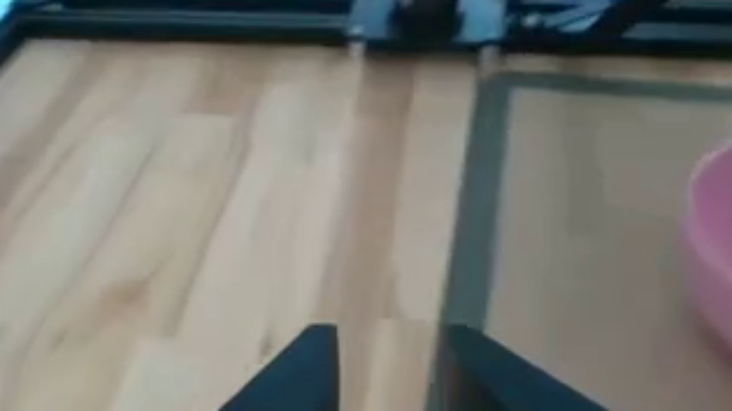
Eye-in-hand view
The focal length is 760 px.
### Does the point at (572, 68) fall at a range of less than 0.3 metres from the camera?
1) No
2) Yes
1) No

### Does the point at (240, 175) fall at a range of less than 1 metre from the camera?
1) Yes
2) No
1) Yes

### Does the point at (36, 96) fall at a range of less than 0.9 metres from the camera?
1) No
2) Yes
2) Yes

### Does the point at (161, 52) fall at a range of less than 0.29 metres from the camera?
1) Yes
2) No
2) No

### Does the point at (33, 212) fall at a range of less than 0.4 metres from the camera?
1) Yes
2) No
2) No

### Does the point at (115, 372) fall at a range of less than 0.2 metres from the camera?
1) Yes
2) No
2) No

